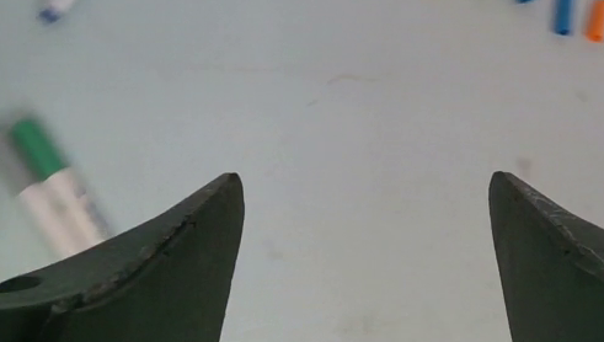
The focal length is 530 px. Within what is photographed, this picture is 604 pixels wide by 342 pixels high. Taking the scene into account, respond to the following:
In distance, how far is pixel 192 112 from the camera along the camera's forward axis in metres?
0.297

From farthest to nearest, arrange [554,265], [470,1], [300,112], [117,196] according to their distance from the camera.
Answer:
1. [470,1]
2. [300,112]
3. [117,196]
4. [554,265]

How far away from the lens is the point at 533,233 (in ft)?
0.347

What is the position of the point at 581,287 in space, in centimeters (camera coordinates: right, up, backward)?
(4.5, -1.9, -8.2)

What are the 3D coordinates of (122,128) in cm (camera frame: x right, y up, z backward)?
(-9.2, 2.3, -29.0)

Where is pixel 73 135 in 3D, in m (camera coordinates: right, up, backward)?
(-0.115, 0.019, -0.286)

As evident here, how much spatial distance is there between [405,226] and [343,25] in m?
0.128

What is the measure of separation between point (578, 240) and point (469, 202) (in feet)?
0.785

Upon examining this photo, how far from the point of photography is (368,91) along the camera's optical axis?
1.038ft

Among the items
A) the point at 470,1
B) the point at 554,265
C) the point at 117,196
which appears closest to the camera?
the point at 554,265

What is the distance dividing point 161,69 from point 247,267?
117 millimetres

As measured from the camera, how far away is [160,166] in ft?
0.958

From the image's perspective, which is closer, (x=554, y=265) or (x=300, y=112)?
(x=554, y=265)

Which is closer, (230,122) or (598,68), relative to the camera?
(230,122)

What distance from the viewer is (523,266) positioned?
113 millimetres

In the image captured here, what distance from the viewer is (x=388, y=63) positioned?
32.0 cm

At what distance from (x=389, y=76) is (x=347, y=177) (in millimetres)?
68

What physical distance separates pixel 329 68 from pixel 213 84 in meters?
0.067

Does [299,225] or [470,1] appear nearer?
[299,225]

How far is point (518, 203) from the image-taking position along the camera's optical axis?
116 millimetres

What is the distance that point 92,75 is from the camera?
0.949 ft

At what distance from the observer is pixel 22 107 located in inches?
11.11

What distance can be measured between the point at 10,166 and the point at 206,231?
0.197m
